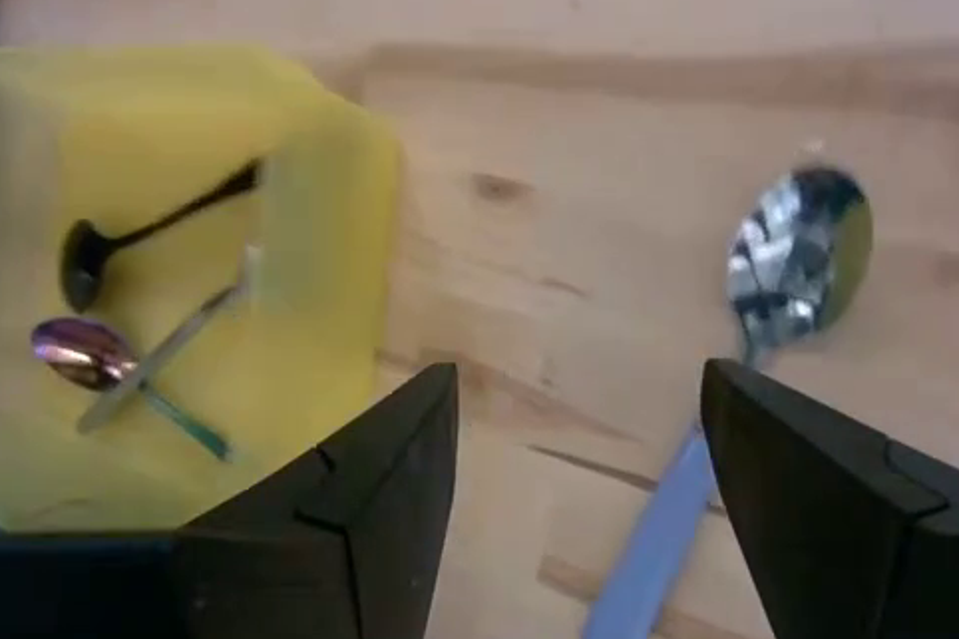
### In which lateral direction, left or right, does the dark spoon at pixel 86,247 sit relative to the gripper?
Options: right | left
left

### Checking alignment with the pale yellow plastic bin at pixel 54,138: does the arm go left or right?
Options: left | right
left

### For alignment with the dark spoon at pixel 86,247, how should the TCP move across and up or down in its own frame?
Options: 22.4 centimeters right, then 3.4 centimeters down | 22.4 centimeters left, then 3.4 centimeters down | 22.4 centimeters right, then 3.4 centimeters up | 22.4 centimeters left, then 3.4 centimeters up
22.4 centimeters left, then 3.4 centimeters down

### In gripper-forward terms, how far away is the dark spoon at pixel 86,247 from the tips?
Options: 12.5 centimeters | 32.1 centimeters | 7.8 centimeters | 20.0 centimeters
20.0 centimeters

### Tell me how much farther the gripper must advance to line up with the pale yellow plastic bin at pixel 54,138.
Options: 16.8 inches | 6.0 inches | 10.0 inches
10.0 inches

